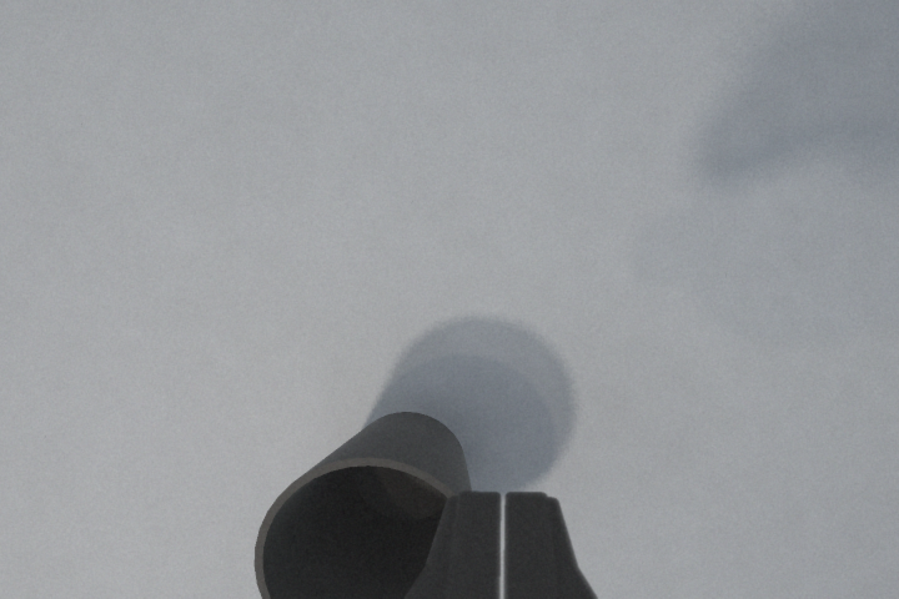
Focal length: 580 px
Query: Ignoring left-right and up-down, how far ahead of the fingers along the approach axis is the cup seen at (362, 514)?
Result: Approximately 13.3 cm
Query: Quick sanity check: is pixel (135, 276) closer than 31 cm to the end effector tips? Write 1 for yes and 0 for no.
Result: 1
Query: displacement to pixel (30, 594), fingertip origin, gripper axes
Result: Left: 24.3 cm, then down: 16.1 cm, then forward: 13.4 cm
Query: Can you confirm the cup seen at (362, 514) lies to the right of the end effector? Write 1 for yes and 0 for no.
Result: 0
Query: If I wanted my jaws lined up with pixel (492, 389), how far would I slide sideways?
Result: Left: 0.7 cm
